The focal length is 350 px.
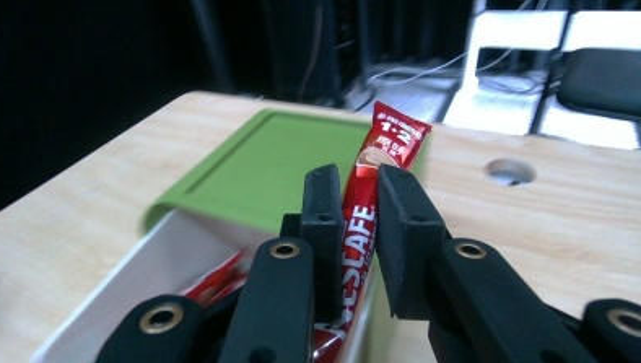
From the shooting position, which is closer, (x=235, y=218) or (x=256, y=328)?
(x=256, y=328)

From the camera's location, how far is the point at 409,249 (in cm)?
7.5

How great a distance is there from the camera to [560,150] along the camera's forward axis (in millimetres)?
412

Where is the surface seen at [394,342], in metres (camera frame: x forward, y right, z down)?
(0.258, 0.054, 0.118)

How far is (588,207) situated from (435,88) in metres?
1.53

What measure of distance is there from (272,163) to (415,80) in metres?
1.76

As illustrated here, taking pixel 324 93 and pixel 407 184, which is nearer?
pixel 407 184

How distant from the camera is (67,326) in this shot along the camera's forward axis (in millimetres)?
170

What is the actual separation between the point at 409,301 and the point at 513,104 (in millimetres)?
1689

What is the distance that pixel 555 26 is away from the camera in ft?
4.65

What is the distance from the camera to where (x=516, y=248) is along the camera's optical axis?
313 millimetres

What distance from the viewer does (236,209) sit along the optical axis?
0.20 meters

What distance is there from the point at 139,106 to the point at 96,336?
3.314 feet

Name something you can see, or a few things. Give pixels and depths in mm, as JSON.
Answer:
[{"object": "green lid", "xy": [261, 170], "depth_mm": 235}]

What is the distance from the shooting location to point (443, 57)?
1.89 meters

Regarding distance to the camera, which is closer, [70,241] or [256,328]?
[256,328]

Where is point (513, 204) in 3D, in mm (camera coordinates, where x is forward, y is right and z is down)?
(354, 194, 23)

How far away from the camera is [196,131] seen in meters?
0.54
